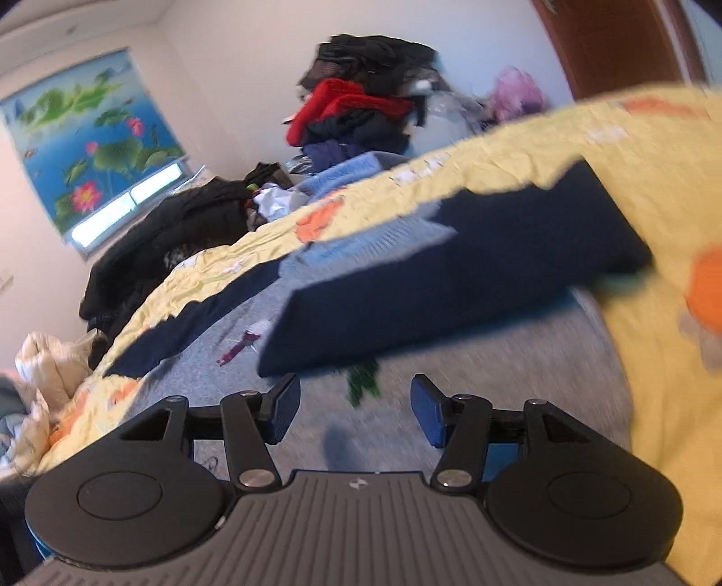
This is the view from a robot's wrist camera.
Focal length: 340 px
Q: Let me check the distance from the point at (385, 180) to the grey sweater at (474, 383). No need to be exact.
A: I get 474 millimetres.
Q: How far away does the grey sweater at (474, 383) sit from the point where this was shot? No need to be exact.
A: About 148 millimetres.
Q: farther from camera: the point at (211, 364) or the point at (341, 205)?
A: The point at (341, 205) is deeper.
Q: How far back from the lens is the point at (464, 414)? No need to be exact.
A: It's about 83 millimetres away.
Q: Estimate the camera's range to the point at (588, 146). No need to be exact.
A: Somewhere near 286 millimetres.
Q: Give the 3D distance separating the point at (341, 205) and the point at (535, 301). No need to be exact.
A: They're about 435 millimetres apart.
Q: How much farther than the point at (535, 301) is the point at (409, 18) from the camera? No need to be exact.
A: The point at (409, 18) is farther by 1413 millimetres.
